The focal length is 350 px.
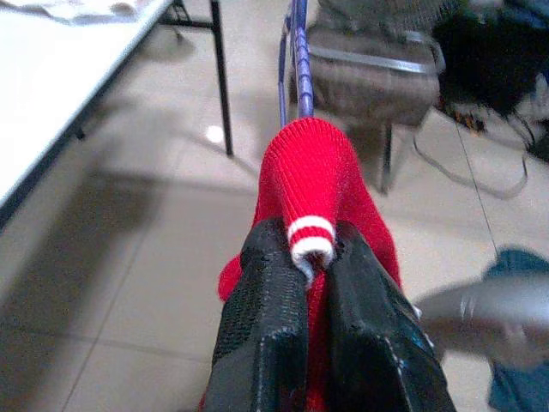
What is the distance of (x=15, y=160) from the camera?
11.06 inches

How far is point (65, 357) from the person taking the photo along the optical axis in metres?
0.859

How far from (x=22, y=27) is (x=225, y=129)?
2.651 feet

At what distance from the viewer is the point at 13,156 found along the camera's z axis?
28.4 cm

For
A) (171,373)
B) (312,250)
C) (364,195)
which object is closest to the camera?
(312,250)

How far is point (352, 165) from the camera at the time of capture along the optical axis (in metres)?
0.087

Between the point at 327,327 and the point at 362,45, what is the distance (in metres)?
1.144

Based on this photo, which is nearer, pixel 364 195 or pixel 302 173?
pixel 302 173

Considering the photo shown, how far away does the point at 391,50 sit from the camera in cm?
104.8

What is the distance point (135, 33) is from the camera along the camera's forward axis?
1.385ft

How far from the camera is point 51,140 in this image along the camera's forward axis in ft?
0.976

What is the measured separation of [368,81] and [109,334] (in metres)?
0.966

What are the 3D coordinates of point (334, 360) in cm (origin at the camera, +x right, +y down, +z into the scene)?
(1.0, 2.6, 6.1)

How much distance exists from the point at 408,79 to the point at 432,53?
0.652 feet

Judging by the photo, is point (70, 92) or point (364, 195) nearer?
point (364, 195)

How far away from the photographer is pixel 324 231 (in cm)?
6.5

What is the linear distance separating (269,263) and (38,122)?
1.115ft

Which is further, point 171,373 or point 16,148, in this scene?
point 171,373

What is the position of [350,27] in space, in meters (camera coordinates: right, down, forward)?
(0.228, -0.586, 1.113)

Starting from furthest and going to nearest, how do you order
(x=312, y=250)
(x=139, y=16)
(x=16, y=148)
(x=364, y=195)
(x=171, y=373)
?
(x=171, y=373) → (x=139, y=16) → (x=16, y=148) → (x=364, y=195) → (x=312, y=250)

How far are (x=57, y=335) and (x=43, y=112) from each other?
78.2 cm

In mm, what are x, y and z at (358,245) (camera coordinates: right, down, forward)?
(17, 8, 77)

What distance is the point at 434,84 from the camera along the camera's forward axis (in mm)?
966
